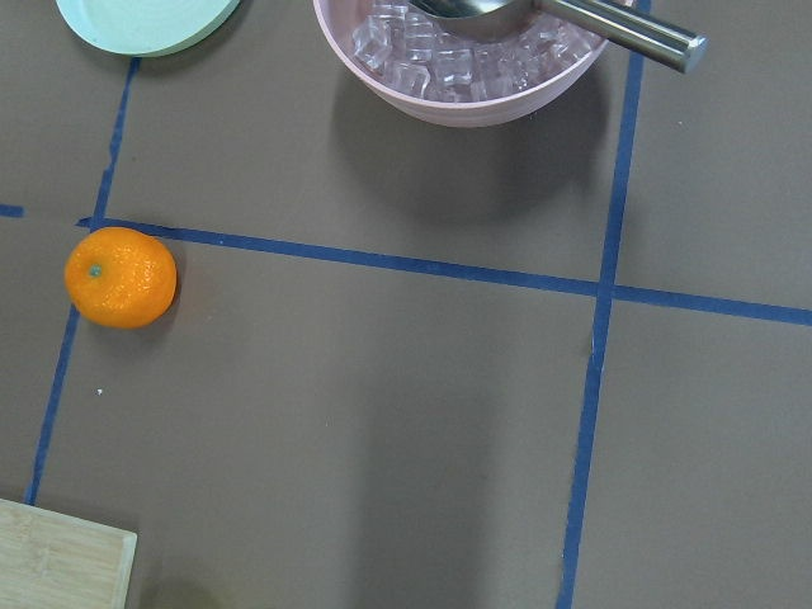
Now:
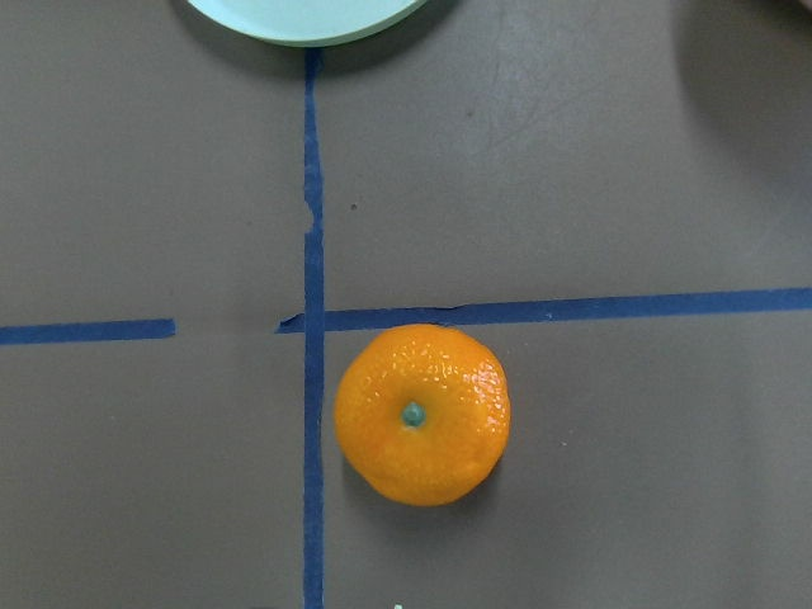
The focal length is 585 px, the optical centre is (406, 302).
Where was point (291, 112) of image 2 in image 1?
[115, 94]
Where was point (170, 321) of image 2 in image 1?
[21, 208]
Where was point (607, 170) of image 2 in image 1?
[277, 161]
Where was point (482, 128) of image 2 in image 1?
[216, 123]
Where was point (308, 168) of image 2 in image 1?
[116, 130]
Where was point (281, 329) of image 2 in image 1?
[78, 224]
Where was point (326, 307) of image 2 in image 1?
[105, 216]
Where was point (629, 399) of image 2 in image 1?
[251, 298]
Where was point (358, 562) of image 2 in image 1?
[85, 362]
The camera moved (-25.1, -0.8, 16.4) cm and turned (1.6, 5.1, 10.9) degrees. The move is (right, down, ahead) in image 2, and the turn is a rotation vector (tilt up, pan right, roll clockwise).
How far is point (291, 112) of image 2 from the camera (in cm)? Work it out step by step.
In image 1: (115, 94)
Lens distortion: small
Without the rotation = (115, 94) rotated by (-1.6, -5.1, -10.9) degrees = (15, 168)
Parallax in x = 15 - 291 = -276 px
Pixels from centre = 15 - 406 = -391 px
Depth = (focal length * move right - pixels from centre * move ahead) / parallax = (585 * (-25.1) - (-391) * 16.4) / (-276) = (-14683.5 - (-6412.4)) / (-276) = -8271.1 / (-276) = 30.0 cm
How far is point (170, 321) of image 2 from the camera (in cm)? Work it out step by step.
In image 1: (21, 208)
Lens distortion: small
Without the rotation = (21, 208) rotated by (-1.6, -5.1, -10.9) degrees = (-67, 303)
Parallax in x = -67 - 170 = -237 px
Pixels from centre = -67 - 406 = -473 px
Depth = (focal length * move right - pixels from centre * move ahead) / parallax = (585 * (-25.1) - (-473) * 16.4) / (-237) = (-14683.5 - (-7757.2)) / (-237) = -6926.3 / (-237) = 29.2 cm
